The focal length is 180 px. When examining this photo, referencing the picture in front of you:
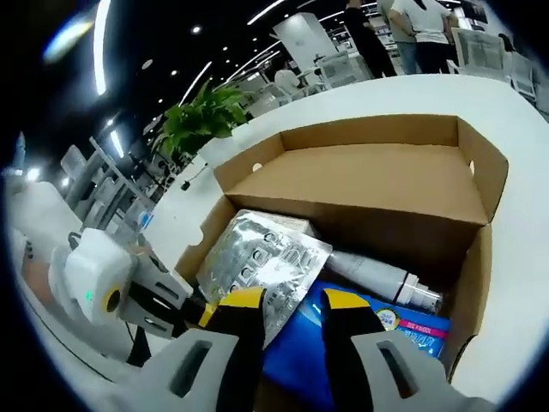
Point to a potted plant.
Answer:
[202,120]

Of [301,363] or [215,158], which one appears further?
[215,158]

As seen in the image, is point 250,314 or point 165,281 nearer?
point 250,314

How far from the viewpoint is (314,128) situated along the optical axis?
10.62 inches

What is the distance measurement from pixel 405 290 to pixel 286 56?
225.32 inches

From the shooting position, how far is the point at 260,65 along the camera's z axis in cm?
400.7

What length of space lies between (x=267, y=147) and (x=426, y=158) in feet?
0.817

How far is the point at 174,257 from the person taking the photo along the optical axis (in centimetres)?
43.3

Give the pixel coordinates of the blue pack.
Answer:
(296, 356)

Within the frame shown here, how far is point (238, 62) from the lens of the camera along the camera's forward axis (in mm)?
3878

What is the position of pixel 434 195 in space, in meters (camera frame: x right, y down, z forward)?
(0.100, -0.010, 0.092)

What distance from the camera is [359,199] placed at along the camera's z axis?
122mm

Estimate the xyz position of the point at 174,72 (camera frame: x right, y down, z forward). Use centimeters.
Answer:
(-305.7, -375.0, 314.9)

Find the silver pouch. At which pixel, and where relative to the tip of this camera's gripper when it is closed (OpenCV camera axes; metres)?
[257, 257], offset (-0.038, -0.009, 0.039)

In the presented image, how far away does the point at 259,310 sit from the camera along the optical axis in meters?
0.083

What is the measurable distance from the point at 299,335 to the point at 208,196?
1.804 ft

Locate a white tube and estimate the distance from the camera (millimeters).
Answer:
(382,279), 130 millimeters

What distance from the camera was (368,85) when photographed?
54.6 cm

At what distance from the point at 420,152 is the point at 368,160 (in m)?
0.068

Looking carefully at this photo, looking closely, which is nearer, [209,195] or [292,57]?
[209,195]

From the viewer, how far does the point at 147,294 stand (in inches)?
4.76
